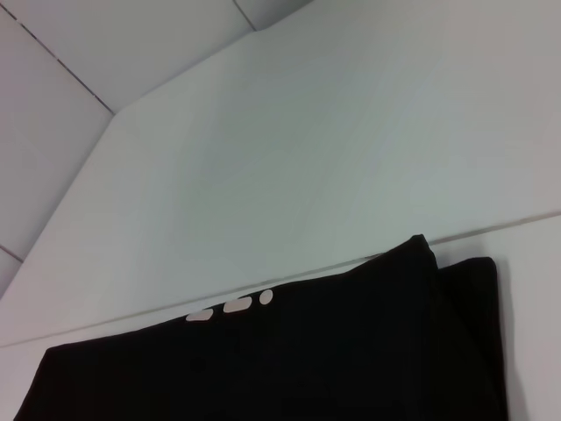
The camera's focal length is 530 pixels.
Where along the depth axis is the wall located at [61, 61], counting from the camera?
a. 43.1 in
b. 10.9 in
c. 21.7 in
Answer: a.
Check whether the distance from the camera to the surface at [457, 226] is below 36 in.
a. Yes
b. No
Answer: a.
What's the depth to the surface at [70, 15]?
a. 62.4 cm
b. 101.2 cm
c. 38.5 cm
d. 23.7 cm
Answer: b.
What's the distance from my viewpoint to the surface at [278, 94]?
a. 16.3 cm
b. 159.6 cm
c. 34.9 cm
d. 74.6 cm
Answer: d.
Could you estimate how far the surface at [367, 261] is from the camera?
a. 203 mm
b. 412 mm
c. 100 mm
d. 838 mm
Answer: b.
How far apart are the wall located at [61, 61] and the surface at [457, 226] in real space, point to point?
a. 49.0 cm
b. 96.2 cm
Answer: b.
